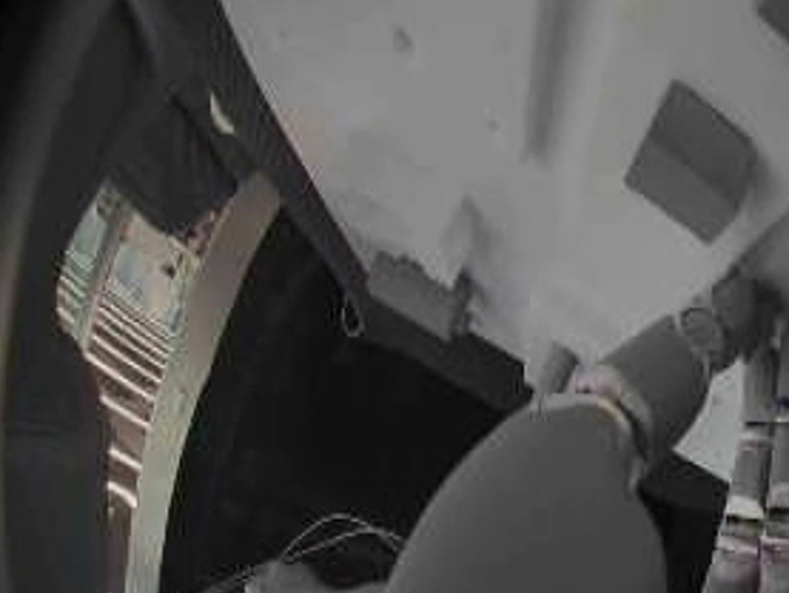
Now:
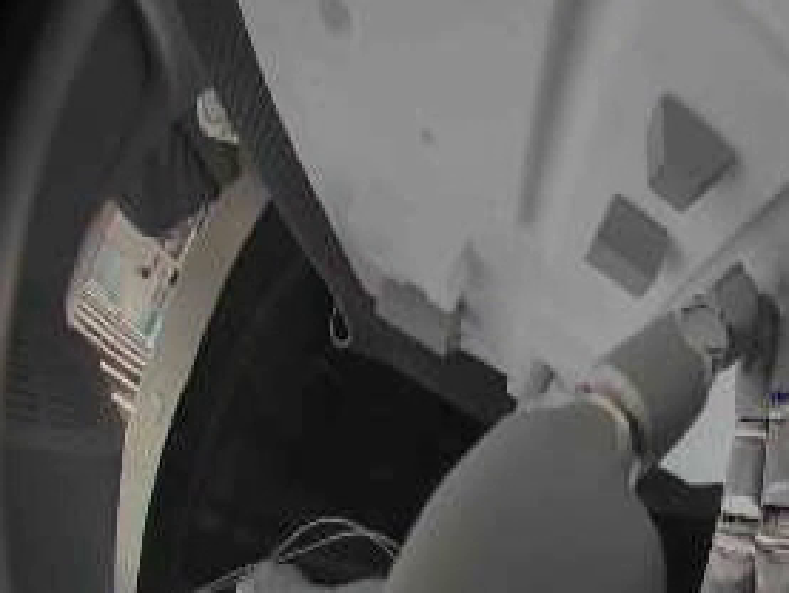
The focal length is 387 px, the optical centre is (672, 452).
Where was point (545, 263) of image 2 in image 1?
[565, 212]
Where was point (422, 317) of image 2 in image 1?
[422, 296]
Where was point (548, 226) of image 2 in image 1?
[569, 156]
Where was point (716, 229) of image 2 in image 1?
out of view
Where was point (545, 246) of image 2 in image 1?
[565, 187]
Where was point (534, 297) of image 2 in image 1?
[551, 263]
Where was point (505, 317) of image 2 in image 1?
[518, 292]
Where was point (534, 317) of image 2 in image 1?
[552, 289]
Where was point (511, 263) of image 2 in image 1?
[521, 217]
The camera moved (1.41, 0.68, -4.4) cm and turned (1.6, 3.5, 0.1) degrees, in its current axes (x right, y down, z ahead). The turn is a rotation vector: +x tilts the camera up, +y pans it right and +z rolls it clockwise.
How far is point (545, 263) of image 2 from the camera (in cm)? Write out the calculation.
Same point in image 1: (565, 212)
Lens distortion: too large to triangulate
Depth ≈ 16.5 cm
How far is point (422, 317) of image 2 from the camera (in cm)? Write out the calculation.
Same point in image 1: (422, 296)
Lens distortion: too large to triangulate
Depth ≈ 22.2 cm
